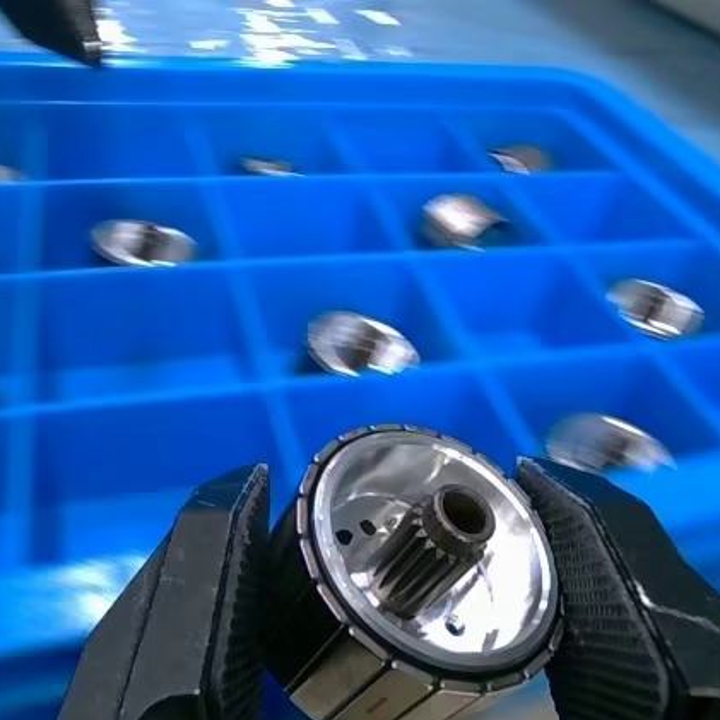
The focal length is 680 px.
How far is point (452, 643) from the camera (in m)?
0.074
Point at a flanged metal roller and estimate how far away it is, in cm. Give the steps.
Position in the image: (414, 602)
Edges: (272, 584), (556, 584)
Span in the image = 556 - 272 = 284 px
Real span ~ 3.4 cm
Depth = focal length * real span / span in the image = 680 * 3.4 / 284 = 8.1 cm
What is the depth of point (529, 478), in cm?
9.5
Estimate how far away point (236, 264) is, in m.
0.192
